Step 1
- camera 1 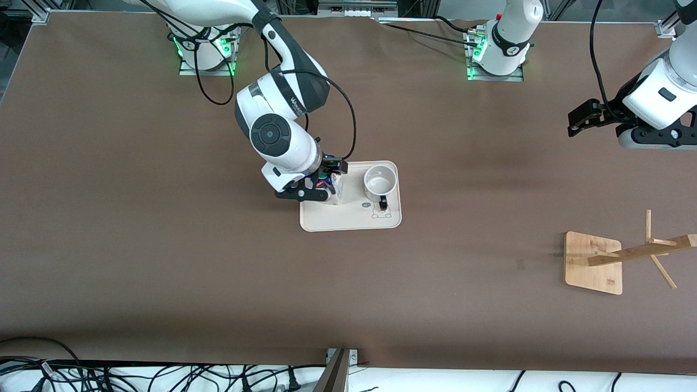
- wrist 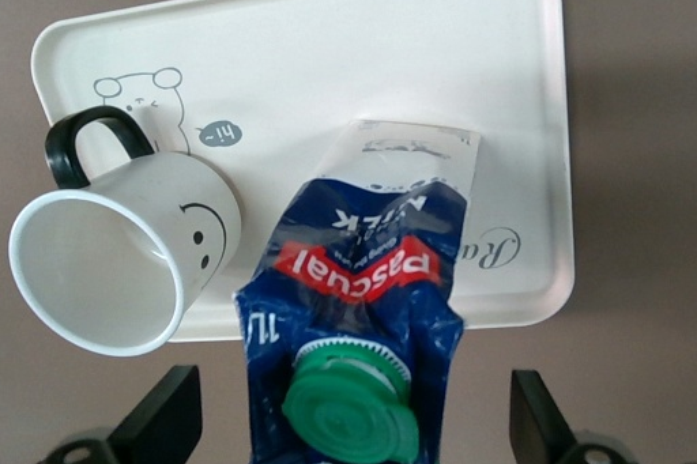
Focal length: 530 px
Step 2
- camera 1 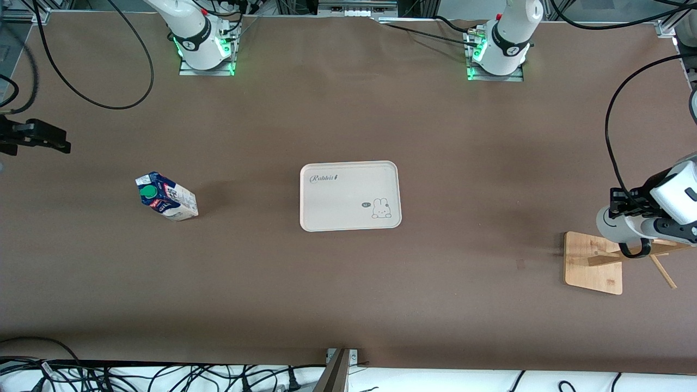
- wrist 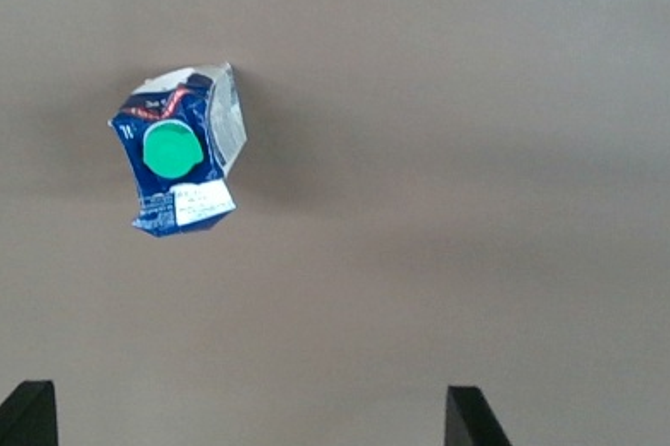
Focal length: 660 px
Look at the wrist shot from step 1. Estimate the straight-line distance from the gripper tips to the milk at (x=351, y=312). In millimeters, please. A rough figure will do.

37 mm

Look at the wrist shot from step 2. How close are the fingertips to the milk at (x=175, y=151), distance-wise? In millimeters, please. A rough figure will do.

245 mm

